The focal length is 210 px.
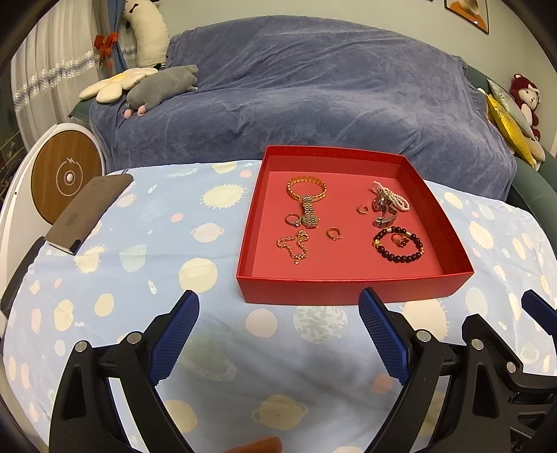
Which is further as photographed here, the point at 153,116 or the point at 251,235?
the point at 153,116

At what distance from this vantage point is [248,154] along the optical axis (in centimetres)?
77.6

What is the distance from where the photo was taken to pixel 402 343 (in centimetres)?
6.1

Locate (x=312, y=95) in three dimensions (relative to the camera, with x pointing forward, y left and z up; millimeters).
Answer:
(742, -133, 566)

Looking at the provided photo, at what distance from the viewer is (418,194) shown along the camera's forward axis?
27.3cm

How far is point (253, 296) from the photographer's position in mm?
188

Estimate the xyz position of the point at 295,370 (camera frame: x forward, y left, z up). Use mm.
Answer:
(156, -13, -115)

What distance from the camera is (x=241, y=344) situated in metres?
0.173

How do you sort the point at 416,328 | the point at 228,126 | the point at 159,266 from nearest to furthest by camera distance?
1. the point at 416,328
2. the point at 159,266
3. the point at 228,126

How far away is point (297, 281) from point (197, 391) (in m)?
0.131

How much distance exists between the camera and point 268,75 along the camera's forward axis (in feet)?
2.911

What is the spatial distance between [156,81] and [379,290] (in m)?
1.212

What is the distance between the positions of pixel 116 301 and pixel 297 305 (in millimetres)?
211

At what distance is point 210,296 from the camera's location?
0.206m

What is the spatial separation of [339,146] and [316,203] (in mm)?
515

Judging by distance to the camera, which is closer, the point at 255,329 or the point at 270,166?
the point at 255,329

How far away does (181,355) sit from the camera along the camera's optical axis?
0.161 meters

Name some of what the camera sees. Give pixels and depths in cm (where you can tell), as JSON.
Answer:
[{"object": "blue throw", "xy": [313, 97], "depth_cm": 71.8}, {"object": "gold link bracelet", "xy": [306, 188]}, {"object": "shallow red tray", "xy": [348, 291], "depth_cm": 17.3}, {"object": "pearl strand", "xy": [393, 197]}, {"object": "dark bead bracelet", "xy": [399, 244]}, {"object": "grey flat case", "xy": [88, 212]}]
